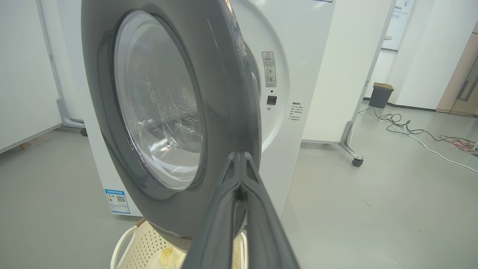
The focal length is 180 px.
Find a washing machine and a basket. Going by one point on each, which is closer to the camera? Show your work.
Washing machine: pixel (233, 46), depth ~ 13.4 cm
Basket: pixel (150, 252), depth ~ 51.1 cm
Compare the depths: 13.4 < 51.1
Closer: washing machine
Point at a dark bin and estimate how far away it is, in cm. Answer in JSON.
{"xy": [382, 89], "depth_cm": 274.4}
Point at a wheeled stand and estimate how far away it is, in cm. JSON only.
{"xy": [357, 161], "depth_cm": 111.0}
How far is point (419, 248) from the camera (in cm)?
62.4
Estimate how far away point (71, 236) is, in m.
0.560
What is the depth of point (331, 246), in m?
0.617
